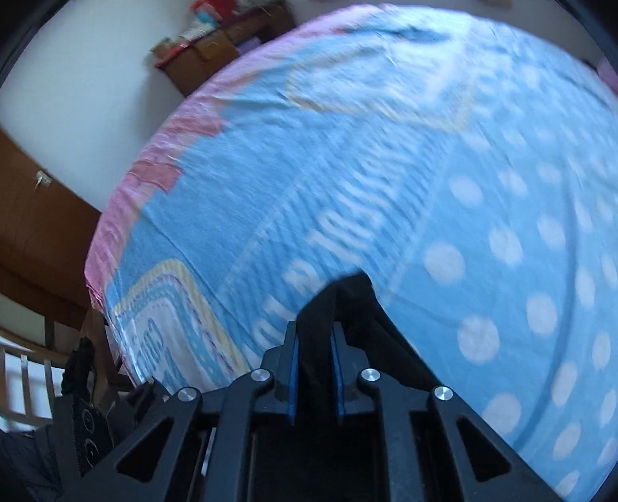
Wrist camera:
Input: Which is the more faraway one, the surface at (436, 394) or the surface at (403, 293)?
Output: surface at (403, 293)
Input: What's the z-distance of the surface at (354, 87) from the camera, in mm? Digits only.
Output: 276
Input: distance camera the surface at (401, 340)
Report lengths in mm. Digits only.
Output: 131
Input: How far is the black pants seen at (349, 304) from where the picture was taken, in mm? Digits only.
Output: 132
